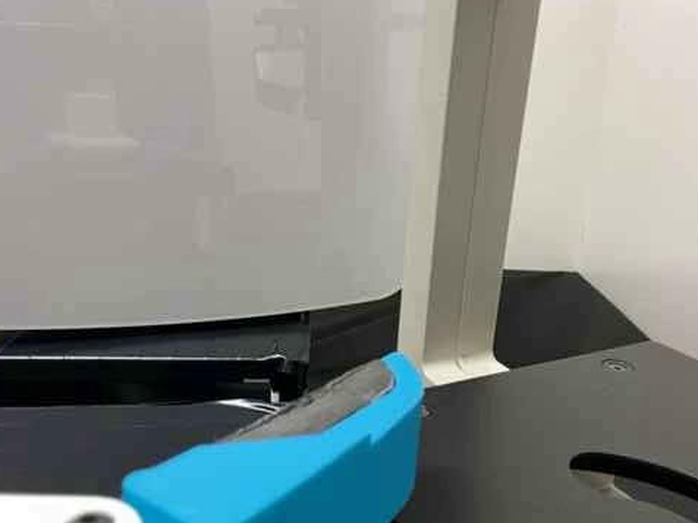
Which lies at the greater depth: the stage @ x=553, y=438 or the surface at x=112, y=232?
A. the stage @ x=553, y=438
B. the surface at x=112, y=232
B.
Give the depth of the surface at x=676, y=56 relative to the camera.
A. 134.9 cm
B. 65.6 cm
B.
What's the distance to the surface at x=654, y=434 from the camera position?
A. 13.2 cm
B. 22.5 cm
B.
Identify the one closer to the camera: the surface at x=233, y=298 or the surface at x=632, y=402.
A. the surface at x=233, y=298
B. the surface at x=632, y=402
B.
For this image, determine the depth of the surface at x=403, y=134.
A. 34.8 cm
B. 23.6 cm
A.
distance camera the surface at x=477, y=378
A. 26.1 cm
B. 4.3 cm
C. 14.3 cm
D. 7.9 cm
A.
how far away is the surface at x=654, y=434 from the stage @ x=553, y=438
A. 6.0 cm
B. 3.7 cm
B.
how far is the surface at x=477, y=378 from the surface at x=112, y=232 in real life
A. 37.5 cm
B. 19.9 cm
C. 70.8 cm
B.
